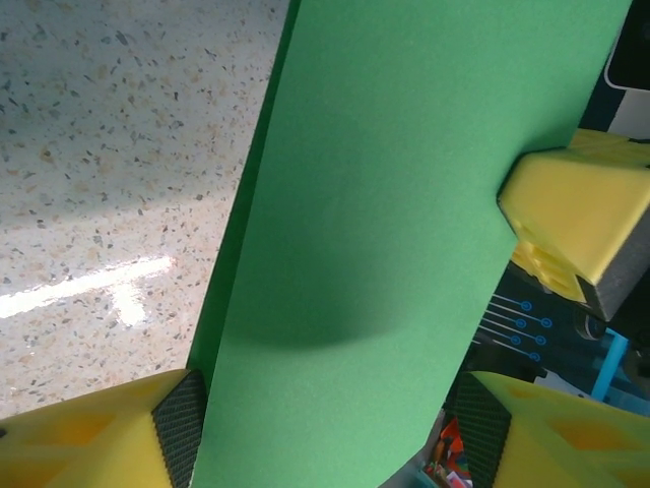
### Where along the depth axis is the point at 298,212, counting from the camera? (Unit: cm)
7.9 cm.

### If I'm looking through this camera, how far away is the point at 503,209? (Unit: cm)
11.3 cm.

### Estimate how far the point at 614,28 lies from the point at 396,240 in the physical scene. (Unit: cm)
8.4 cm.

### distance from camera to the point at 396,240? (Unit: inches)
3.7 in.

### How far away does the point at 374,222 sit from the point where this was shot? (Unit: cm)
8.9 cm.

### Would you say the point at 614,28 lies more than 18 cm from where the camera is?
No.

